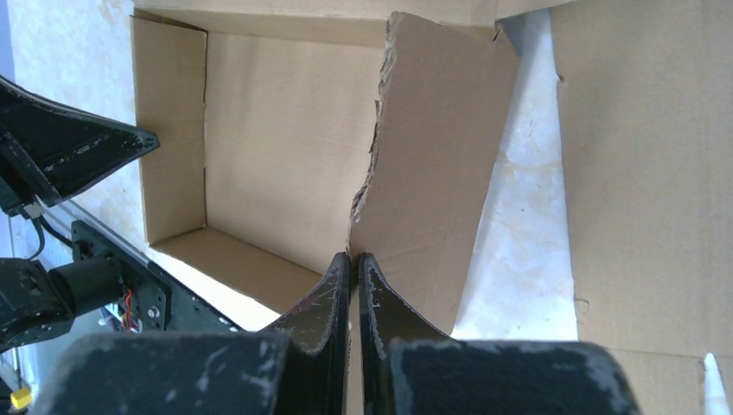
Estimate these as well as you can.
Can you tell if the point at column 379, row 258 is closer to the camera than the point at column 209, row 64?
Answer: yes
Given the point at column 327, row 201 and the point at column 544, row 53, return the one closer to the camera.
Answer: the point at column 544, row 53
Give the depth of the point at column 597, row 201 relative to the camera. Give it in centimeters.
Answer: 20.2 centimeters
